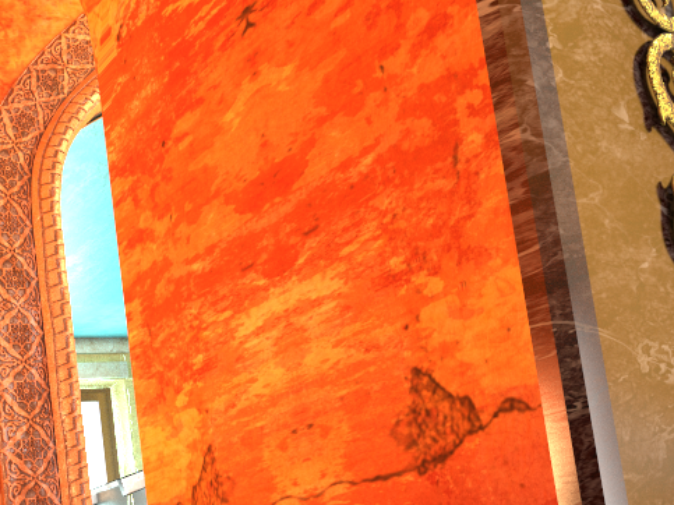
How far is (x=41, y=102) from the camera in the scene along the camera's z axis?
4701 mm

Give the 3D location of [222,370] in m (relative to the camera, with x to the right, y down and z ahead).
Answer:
(-0.18, 0.20, 1.98)

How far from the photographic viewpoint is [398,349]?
1598mm

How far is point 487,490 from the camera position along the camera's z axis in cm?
144

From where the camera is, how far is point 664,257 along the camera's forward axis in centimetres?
149

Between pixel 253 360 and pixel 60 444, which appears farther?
pixel 60 444

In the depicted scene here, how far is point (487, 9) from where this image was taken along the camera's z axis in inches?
58.6

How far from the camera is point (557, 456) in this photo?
1.34 meters

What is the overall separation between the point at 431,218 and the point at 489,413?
0.27m

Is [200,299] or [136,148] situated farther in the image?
[136,148]

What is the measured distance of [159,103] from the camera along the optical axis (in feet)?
7.21

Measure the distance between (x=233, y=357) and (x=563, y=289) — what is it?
2.40 ft

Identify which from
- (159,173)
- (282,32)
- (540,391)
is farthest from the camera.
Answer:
(159,173)

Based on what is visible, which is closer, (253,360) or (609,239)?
(609,239)

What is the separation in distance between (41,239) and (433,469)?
321 cm

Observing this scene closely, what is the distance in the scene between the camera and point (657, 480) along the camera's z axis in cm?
136

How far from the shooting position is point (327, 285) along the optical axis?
5.72 ft

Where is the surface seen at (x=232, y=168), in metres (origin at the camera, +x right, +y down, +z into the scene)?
(-0.17, -0.13, 1.98)

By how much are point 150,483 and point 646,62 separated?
1.18 metres

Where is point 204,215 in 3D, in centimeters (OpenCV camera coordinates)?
(-22, -6, 205)

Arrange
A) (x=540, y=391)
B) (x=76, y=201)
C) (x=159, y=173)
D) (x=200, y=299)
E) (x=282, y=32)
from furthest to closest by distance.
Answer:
(x=76, y=201), (x=159, y=173), (x=200, y=299), (x=282, y=32), (x=540, y=391)

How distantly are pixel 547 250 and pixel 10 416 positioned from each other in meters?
3.22

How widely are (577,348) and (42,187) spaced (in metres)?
3.47
